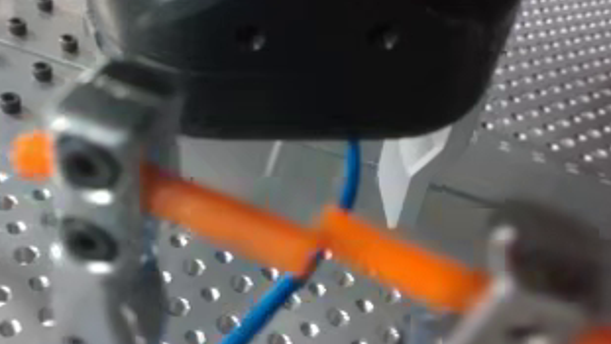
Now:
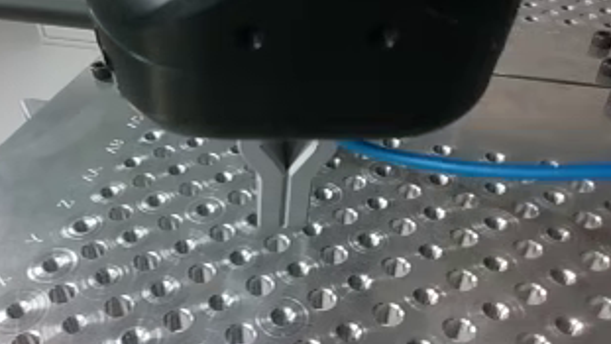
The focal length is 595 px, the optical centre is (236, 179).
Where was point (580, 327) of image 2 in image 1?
out of view
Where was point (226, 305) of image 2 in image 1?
out of view
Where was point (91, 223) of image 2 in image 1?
out of view
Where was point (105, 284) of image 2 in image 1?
out of view
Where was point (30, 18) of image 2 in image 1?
out of view
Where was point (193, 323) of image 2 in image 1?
out of view
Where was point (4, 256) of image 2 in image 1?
out of view
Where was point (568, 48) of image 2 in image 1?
[11, 4]
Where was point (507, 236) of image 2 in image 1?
out of view
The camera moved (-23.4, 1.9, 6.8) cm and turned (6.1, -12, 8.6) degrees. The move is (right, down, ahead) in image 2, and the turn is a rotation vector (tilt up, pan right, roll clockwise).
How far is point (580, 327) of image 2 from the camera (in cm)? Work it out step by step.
Same point in image 1: out of view, so can't triangulate
Depth ≈ 17.1 cm
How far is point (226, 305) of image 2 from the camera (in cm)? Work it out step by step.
Same point in image 1: out of view, so can't triangulate
Depth ≈ 18.6 cm
